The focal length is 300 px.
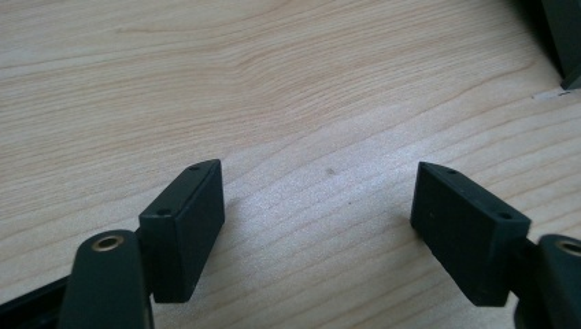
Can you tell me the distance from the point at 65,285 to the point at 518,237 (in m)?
0.093

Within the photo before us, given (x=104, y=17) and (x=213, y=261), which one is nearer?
(x=213, y=261)

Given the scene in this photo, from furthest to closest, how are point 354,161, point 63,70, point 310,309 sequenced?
point 63,70 → point 354,161 → point 310,309

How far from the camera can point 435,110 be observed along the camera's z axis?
0.136m

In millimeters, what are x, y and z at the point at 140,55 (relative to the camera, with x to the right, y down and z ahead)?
(-76, -55, 149)

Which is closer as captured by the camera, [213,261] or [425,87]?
[213,261]

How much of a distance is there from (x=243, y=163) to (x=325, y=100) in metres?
0.049

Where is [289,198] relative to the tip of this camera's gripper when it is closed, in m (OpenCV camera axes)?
(-0.010, 0.005, 0.002)

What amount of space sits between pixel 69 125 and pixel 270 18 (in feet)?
0.369

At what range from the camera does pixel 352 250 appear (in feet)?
0.349

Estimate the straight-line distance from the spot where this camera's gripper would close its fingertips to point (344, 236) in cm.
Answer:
2.2

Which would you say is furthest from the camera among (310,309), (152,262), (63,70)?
(63,70)

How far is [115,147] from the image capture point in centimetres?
12.5

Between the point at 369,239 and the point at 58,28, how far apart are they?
18.9 centimetres

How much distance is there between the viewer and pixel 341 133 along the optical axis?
0.129 meters

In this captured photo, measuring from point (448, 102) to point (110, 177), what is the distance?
15.1 centimetres

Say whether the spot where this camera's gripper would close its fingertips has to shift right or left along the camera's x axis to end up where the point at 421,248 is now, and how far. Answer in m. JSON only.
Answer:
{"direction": "right", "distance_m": 0.038}

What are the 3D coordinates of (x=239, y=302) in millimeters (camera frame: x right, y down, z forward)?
(-17, 45, 97)

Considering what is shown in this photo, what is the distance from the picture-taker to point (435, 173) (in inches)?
3.21

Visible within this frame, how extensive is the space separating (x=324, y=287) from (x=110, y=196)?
8.7 centimetres

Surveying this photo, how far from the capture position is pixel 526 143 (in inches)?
5.03

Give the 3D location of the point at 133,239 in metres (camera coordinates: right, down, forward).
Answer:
(-0.033, 0.016, 0.063)

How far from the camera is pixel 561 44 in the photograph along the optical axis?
146 millimetres

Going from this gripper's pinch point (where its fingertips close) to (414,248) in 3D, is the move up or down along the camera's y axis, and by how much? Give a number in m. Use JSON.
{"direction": "down", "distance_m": 0.023}

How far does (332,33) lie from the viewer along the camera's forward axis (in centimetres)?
15.9

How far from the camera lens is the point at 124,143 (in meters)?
0.126

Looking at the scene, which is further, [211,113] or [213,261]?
[211,113]
